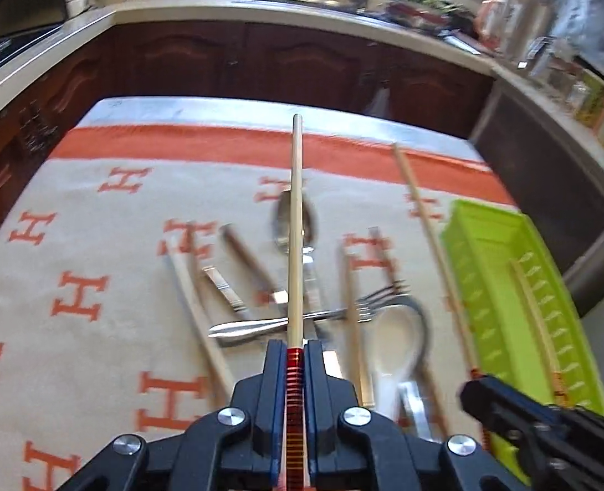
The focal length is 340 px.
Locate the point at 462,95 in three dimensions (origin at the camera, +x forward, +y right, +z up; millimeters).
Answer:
(901, 499, 470)

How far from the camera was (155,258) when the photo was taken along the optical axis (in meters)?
0.270

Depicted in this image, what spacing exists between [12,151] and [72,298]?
36.8cm

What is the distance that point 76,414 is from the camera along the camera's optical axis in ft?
0.557

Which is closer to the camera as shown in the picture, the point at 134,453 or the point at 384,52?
the point at 134,453

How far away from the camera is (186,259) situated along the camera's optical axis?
0.276 metres

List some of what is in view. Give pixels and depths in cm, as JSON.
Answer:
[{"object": "cloth", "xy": [28, 254], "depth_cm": 24.2}]

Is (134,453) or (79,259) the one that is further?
(79,259)

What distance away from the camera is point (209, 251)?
0.937ft

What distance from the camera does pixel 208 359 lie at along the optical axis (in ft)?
0.724

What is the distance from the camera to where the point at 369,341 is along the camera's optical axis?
9.72 inches

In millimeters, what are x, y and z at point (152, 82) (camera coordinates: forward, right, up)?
(778, -399, 440)

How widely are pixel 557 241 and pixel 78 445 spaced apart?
898mm

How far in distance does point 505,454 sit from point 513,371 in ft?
0.217

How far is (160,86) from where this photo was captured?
0.790 meters

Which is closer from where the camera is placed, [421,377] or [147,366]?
[147,366]

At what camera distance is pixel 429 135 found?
1.789 feet

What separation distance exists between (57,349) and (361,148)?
1.384 feet
